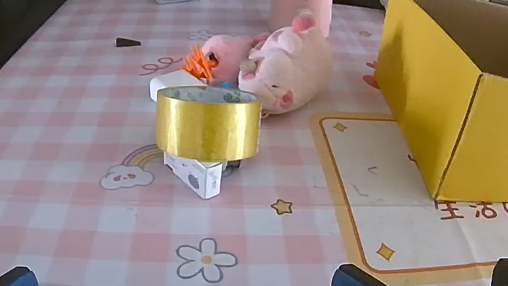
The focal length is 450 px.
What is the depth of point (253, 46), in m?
0.469
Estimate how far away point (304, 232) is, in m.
0.316
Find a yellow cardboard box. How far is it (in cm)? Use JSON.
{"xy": [505, 110], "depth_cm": 27.6}
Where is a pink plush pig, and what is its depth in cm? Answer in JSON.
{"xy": [287, 71], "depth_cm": 40.1}
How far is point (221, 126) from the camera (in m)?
0.333
